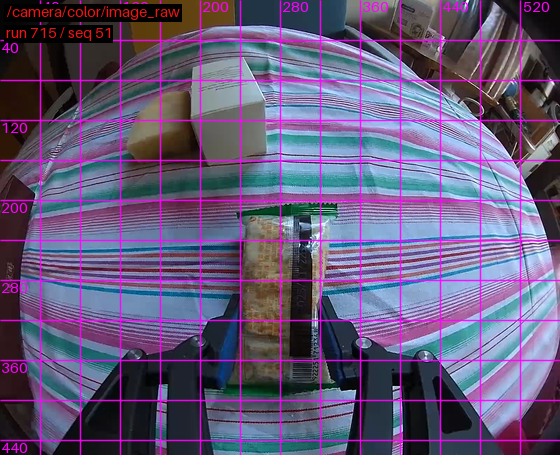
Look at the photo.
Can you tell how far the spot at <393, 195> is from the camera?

152 millimetres.

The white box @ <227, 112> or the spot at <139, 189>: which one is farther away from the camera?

The spot at <139, 189>.

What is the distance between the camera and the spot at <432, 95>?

234 millimetres.

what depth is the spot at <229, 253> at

131 millimetres.

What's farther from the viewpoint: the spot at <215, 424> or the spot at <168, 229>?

The spot at <168, 229>.

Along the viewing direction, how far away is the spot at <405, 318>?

118 millimetres.

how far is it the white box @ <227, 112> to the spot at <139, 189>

97 millimetres.

